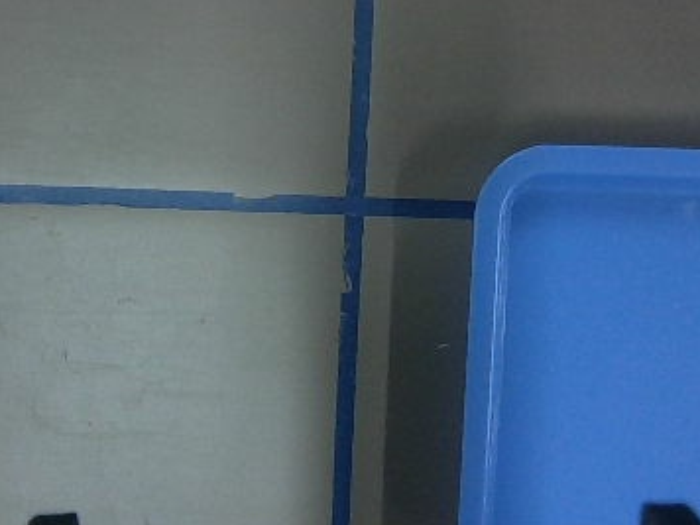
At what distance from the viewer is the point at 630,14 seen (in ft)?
1.552

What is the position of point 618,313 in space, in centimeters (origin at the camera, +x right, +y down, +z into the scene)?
(14.1, 2.7, 49.8)

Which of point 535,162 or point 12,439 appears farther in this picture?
point 12,439

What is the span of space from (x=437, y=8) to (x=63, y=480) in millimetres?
320

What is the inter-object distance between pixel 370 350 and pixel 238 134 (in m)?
0.135

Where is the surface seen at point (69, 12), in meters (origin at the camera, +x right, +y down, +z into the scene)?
(-0.143, -0.127, 0.450)

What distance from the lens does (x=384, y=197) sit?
47.9 centimetres

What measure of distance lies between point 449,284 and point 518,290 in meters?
0.036

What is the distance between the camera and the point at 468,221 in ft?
1.591

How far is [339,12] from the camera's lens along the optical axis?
1.513 ft

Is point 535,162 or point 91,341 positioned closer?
point 535,162

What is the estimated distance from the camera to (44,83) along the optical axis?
45.5 centimetres

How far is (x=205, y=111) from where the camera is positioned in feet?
1.524

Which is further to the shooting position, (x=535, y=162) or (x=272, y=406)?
(x=272, y=406)

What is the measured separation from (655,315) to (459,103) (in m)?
0.154

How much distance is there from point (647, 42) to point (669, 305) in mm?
139

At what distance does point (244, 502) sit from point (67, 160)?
8.15 inches

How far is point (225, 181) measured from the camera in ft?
1.546

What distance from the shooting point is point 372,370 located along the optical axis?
494 mm

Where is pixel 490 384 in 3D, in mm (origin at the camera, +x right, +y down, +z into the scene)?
(70, 61, 468)

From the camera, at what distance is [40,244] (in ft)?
1.540
